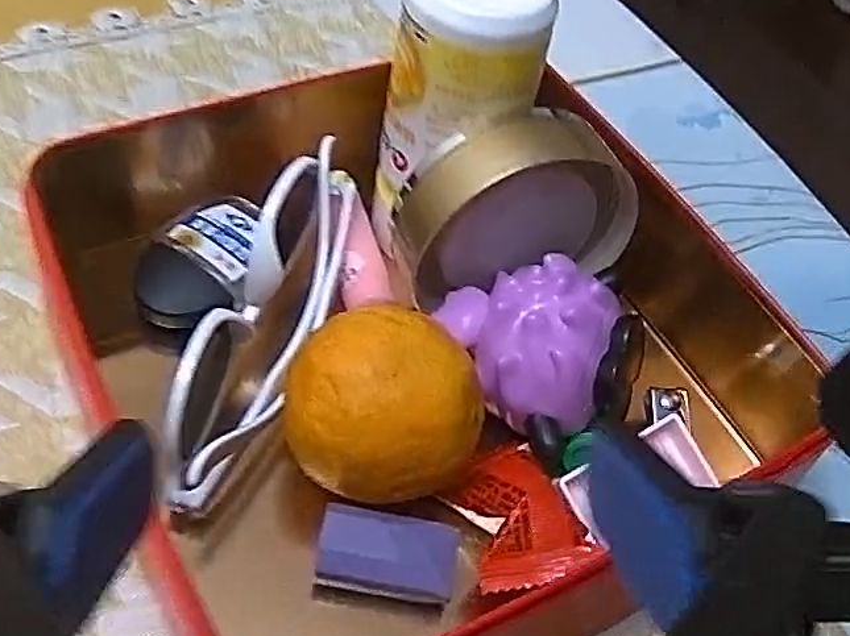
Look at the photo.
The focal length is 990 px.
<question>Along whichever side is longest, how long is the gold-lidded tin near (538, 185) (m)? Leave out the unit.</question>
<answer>0.073</answer>
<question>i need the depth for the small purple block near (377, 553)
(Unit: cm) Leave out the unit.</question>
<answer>24.8</answer>
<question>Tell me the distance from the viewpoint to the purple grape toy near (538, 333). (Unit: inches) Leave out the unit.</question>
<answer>10.7</answer>
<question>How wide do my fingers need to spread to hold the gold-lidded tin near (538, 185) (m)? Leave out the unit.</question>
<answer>0.044</answer>
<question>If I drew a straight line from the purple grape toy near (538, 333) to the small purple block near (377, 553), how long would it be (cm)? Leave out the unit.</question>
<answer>7.5</answer>
